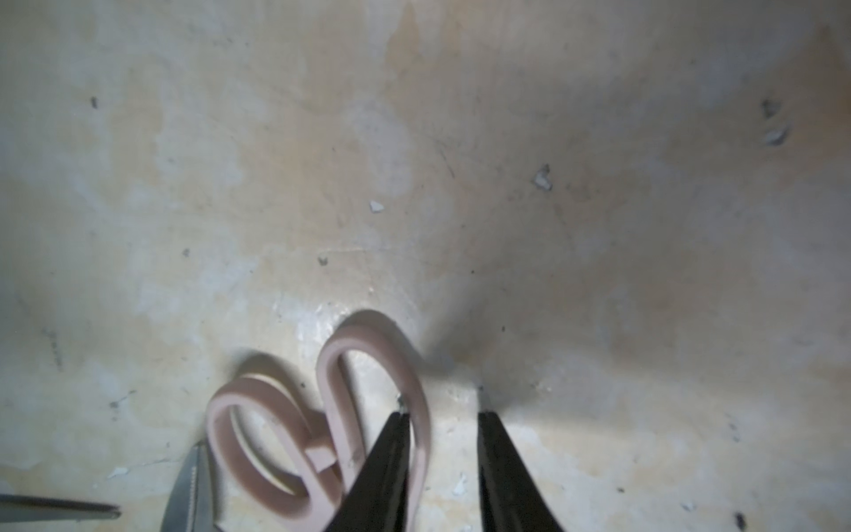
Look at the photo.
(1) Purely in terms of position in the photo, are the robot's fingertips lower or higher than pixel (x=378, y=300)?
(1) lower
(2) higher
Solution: (1)
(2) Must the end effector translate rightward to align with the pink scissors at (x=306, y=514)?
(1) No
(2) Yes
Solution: (1)
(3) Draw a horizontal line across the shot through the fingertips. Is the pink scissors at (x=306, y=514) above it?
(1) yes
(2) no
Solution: (2)
